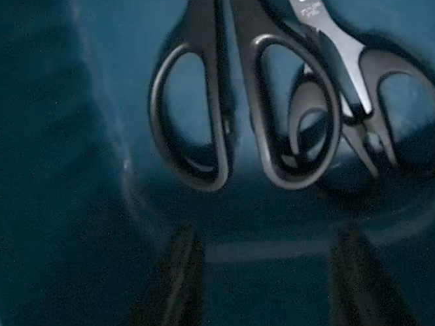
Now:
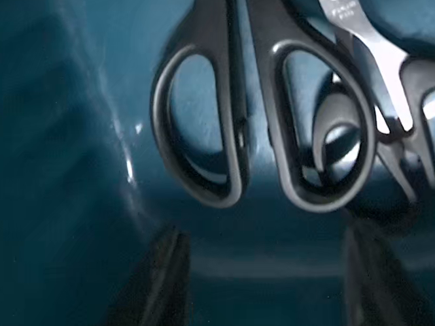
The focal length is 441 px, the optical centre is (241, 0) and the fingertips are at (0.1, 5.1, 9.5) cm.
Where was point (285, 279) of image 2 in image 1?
[268, 258]
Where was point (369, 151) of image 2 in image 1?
[335, 132]
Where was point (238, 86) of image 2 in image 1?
[224, 80]
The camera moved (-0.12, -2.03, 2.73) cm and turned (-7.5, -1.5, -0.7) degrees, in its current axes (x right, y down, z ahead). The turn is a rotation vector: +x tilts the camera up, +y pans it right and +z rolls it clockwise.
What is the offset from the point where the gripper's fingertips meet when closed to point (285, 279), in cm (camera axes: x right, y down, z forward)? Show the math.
Match in image 1: (268, 258)
Lens distortion: small
Corrected for the turn = (268, 258) rotated by (7.5, 1.5, 0.7) degrees = (275, 186)
Disparity in y = 186 − 279 = -93 px
Pixels from centre = 186 − 0 = 186 px
Depth = (focal length × move down − pixels from centre × move ahead) ÷ disparity = (441 × (-2.03) − 186 × 2.73) ÷ (-93) = (-895.23 − 507.78) ÷ (-93) = -1403.01 ÷ (-93) = 15.1 cm
Right of the camera ≈ 1.5 cm
Down from the camera ≈ 9.0 cm
Offset = (right, down, depth) − fingertips = (1.5, 9.0, 15.1) − (0.1, 5.1, 9.5) = (1.4, 3.9, 5.6) cm
Between the fingers? no
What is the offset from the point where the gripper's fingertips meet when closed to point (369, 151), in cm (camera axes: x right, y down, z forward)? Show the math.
Match in image 1: (335, 132)
Lens distortion: small
Corrected for the turn = (335, 132) rotated by (7.5, 1.5, 0.7) degrees = (343, 73)
Disparity in y = 73 − 151 = -78 px
Pixels from centre = 73 − 0 = 73 px
Depth = (focal length × move down − pixels from centre × move ahead) ÷ disparity = (441 × (-2.03) − 73 × 2.73) ÷ (-78) = (-895.23 − 199.29) ÷ (-78) = -1094.52 ÷ (-78) = 14.0 cm
Right of the camera ≈ 4.1 cm
Down from the camera ≈ 4.5 cm
Offset = (right, down, depth) − fingertips = (4.1, 4.5, 14.0) − (0.1, 5.1, 9.5) = (4.0, -0.6, 4.5) cm
Between the fingers? no
